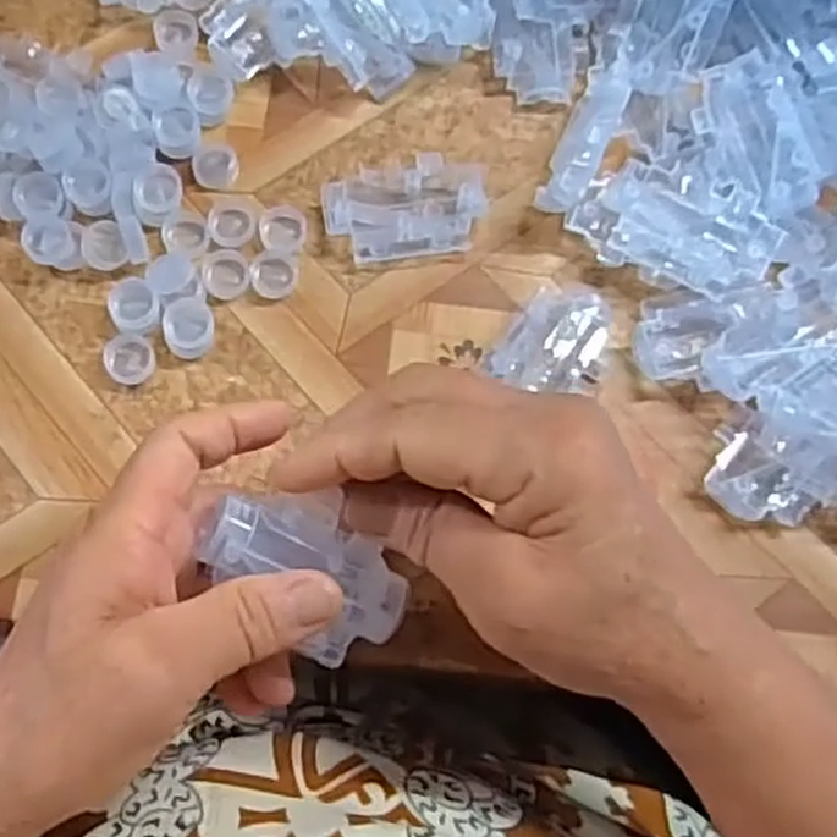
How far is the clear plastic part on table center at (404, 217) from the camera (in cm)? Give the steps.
Endpoints: (323, 226), (487, 199)
Real size ~ 7.2 cm
Size in the image = sqrt((487 - 323)**2 + (226 - 199)**2) = 166 px
Focal length ~ 920 px
Distance = focal length * real size / size in the image = 920 * 7.2 / 166 = 39.9 cm
